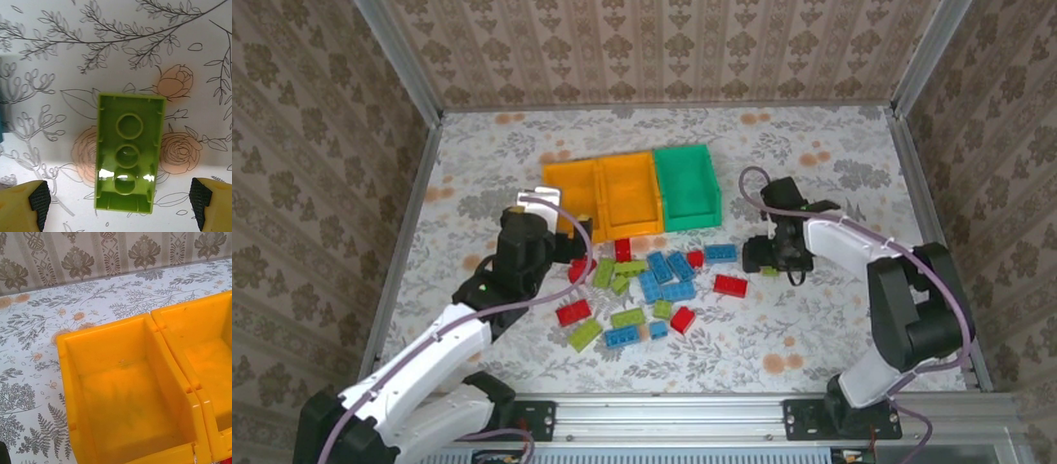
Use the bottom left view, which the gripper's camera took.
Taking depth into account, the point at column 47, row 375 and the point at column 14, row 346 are 9.4 centimeters apart.
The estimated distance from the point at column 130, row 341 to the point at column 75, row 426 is 14.4 centimeters.
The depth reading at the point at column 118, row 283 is 50.2 centimeters.
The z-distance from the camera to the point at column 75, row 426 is 22.1 centimeters.
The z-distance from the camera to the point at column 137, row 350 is 34.3 centimeters.
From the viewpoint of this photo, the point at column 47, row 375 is 36.5 centimeters away.
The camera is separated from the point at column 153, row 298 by 45.7 centimeters.
